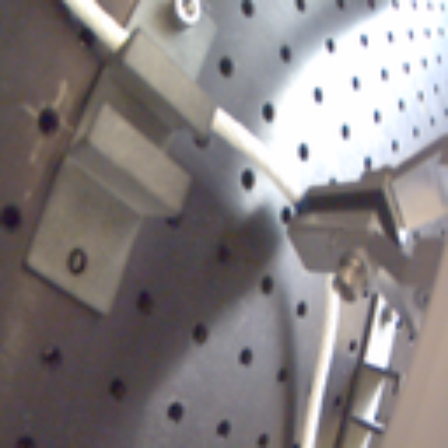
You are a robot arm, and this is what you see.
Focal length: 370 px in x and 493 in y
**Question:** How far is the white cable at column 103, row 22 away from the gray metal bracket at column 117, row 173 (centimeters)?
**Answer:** That's roughly 3.9 cm.

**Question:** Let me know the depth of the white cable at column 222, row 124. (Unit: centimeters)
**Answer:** I'd estimate 12.4 cm.

